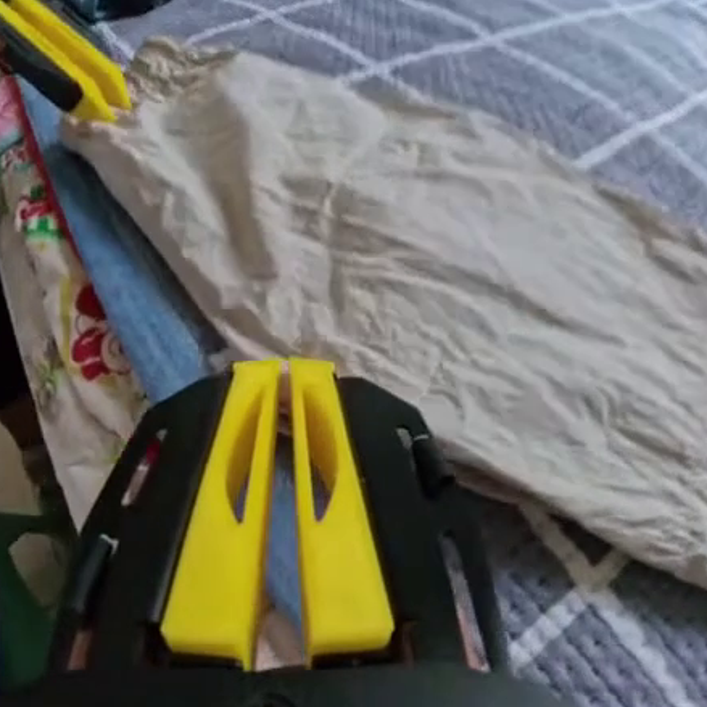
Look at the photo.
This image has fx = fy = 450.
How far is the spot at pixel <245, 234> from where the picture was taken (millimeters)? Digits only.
228
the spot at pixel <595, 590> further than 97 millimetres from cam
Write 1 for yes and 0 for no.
1
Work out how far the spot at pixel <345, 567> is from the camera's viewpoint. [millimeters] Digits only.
67
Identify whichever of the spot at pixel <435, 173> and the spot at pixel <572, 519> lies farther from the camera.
spot at pixel <435, 173>
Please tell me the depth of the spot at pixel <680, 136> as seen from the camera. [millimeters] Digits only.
338
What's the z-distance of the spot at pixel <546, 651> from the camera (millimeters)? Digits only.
155
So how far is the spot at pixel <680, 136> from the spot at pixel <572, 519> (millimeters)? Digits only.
384
